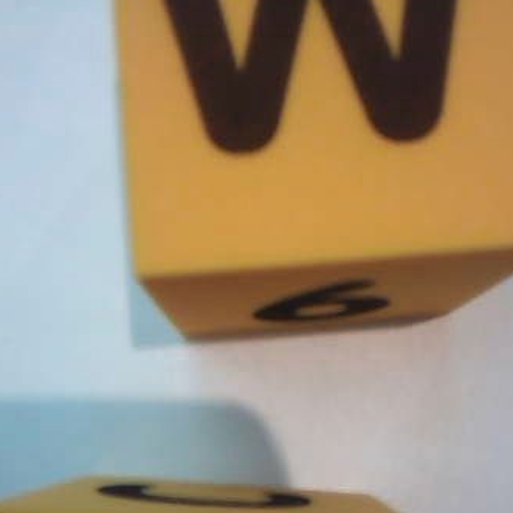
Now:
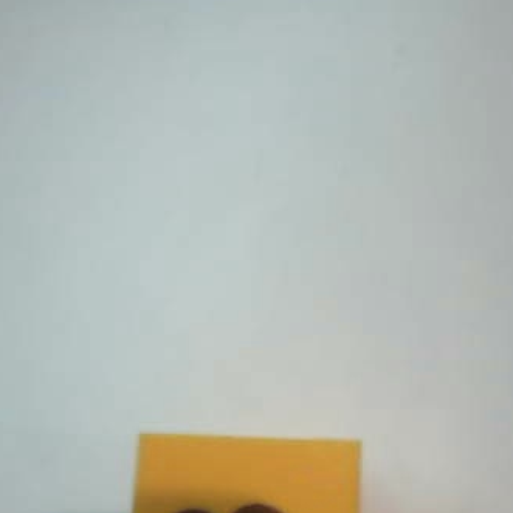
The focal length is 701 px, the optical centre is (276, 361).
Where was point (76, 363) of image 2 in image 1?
out of view
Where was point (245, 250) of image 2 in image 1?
out of view
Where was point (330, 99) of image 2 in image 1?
out of view
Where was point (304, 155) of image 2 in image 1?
out of view
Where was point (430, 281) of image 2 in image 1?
out of view
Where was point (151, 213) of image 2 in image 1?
out of view
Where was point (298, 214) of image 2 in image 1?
out of view
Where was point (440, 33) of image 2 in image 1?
out of view
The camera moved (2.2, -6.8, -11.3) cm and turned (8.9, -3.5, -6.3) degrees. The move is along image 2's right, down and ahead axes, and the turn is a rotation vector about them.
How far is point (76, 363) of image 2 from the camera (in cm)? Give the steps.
Same point in image 1: out of view, so can't triangulate
Depth ≈ 26.5 cm
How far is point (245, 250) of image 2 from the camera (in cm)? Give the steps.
Same point in image 1: out of view, so can't triangulate
Depth ≈ 27.5 cm
